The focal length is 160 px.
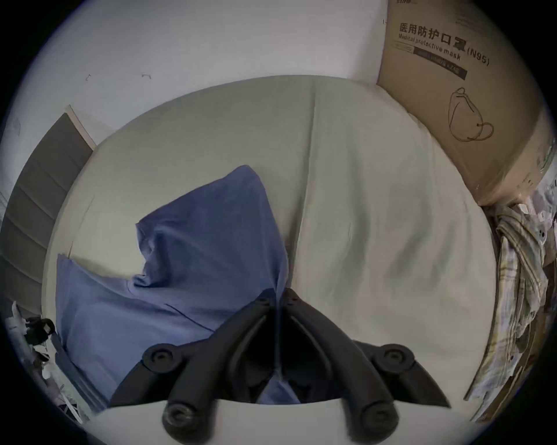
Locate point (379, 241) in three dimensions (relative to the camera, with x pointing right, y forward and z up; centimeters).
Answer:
(10.6, 15.1, -1.9)

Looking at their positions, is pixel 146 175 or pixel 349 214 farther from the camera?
pixel 146 175

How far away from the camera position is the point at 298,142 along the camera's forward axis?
0.744 feet

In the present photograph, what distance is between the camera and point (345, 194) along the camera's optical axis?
7.02 inches

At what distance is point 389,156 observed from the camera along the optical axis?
209 millimetres

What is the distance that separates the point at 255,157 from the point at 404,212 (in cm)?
20.9

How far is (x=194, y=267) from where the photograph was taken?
6.41 inches

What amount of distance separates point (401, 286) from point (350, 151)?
19.0cm

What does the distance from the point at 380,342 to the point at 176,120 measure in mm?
565

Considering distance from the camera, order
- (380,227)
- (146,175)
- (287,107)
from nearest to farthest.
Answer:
(380,227)
(146,175)
(287,107)

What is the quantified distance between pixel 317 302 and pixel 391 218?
0.408 feet

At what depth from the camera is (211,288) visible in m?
0.154

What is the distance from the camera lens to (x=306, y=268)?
14.5 centimetres

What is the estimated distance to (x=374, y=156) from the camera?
0.207 meters

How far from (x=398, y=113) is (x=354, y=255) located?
42.5 centimetres

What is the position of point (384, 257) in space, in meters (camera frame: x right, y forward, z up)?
(0.107, 0.143, -0.035)

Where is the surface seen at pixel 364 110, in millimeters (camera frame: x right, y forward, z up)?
(195, 284, 256)

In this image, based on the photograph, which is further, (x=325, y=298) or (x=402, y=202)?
(x=402, y=202)

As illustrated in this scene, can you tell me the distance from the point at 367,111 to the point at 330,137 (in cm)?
17.2

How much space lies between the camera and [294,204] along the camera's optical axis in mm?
176

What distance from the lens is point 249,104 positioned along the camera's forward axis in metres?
0.310

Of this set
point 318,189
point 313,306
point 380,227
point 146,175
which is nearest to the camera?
point 313,306

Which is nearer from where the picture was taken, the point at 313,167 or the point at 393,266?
the point at 393,266
